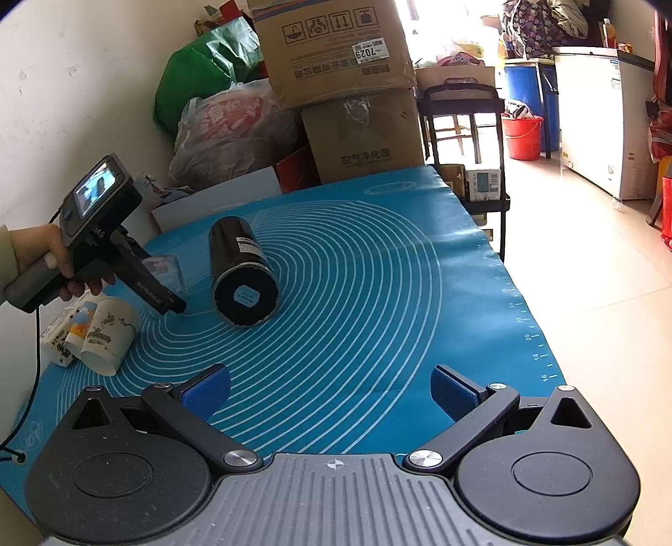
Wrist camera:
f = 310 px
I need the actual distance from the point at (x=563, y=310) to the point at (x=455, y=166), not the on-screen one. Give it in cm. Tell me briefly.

Straight line: 51.7 cm.

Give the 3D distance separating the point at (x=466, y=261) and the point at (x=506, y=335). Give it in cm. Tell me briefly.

My estimate is 10.7 cm.

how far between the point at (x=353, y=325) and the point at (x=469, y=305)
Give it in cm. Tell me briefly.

The distance is about 10.1 cm.

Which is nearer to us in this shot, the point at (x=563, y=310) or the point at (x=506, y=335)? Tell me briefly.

The point at (x=506, y=335) is nearer the lens.

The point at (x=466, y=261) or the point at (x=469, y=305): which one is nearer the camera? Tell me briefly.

The closer one is the point at (x=469, y=305).

